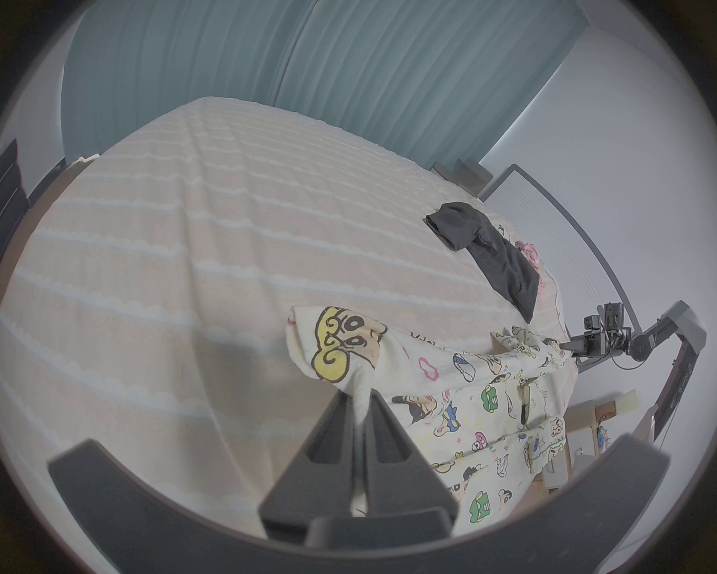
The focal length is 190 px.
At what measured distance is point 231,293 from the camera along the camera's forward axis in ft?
0.59

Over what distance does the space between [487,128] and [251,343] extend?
2.07 m

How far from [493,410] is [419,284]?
0.26 meters

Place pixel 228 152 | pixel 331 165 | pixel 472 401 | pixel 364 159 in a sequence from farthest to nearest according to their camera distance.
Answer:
pixel 364 159, pixel 331 165, pixel 228 152, pixel 472 401

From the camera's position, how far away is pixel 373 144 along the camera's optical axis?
2.931ft

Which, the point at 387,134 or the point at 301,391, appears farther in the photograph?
the point at 387,134

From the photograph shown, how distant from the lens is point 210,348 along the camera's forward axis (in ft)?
0.47

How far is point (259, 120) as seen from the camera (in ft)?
1.62

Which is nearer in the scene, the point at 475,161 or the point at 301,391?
the point at 301,391

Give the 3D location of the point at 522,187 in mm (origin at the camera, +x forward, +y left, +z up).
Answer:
(1085, -1255, 763)

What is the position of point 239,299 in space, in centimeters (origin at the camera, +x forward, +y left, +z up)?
(18.1, 12.2, -1.3)

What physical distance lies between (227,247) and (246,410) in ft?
0.59

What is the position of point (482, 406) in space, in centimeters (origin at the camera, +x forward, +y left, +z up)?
(24.0, -19.4, -18.5)

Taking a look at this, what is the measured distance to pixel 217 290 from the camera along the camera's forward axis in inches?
6.85

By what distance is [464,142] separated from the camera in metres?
1.28

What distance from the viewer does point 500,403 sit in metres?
0.26

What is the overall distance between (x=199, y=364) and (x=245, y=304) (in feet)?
0.24

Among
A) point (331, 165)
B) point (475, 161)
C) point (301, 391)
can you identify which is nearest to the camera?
point (301, 391)

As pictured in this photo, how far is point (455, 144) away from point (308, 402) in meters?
1.92

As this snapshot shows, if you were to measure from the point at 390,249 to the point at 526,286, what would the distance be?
1.590ft

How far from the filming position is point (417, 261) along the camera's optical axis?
1.238ft

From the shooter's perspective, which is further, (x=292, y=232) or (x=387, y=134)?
(x=387, y=134)

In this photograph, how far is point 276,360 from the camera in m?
0.17
